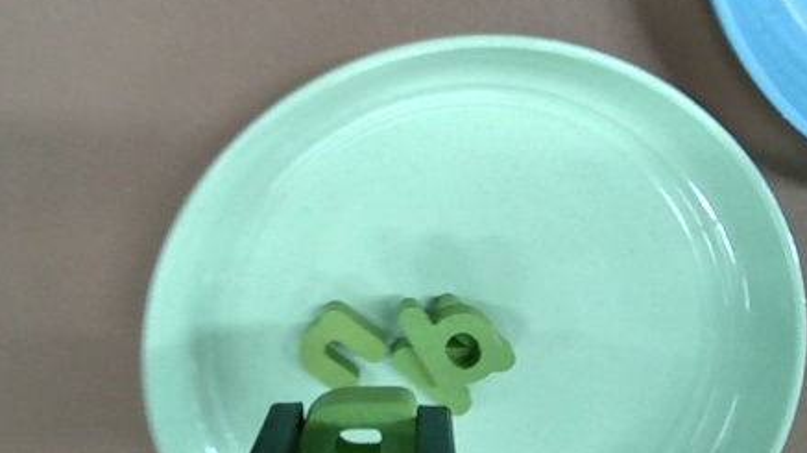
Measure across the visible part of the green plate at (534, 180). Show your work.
Physical size ~ 18.6 cm
Edge pixels: (170, 235), (805, 325)
Apparent size = sqrt((805 - 170)**2 + (325 - 235)**2) = 641 px
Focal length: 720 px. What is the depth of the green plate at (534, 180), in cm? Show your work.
Depth = focal length * physical size / apparent size = 720 * 18.6 / 641 = 20.9 cm
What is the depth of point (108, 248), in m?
0.227
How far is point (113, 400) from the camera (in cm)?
23.9
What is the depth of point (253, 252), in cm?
22.3
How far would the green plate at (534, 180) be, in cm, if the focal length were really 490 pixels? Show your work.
Depth = focal length * physical size / apparent size = 490 * 18.6 / 641 = 14.2 cm
